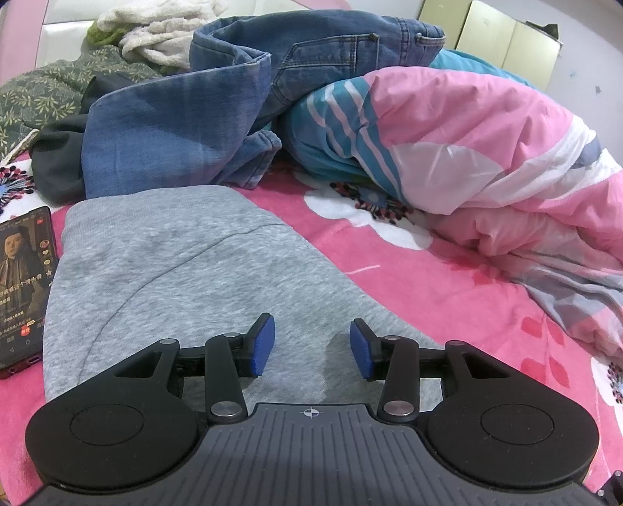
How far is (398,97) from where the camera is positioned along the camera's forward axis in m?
0.267

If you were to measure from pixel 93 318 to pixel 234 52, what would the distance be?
0.242 m

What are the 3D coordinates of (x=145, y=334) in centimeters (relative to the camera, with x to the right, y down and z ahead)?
(-7.9, 3.7, 11.8)

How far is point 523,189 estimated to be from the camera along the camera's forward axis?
277 mm

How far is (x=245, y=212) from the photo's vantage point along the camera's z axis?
202 millimetres

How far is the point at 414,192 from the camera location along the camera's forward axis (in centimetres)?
34.7

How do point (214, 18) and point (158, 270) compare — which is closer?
point (158, 270)

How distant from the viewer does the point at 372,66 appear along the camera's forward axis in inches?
10.56

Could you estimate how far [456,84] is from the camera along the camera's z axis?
0.846ft

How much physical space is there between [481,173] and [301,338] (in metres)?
0.284

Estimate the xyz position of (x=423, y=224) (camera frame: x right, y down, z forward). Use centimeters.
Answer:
(16.0, -4.5, 40.1)

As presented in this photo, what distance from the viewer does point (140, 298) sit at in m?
0.130

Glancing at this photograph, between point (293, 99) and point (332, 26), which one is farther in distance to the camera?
point (293, 99)

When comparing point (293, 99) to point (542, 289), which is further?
point (542, 289)

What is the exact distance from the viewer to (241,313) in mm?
145

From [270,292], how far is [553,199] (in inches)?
14.30

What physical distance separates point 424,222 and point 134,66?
1.939 ft
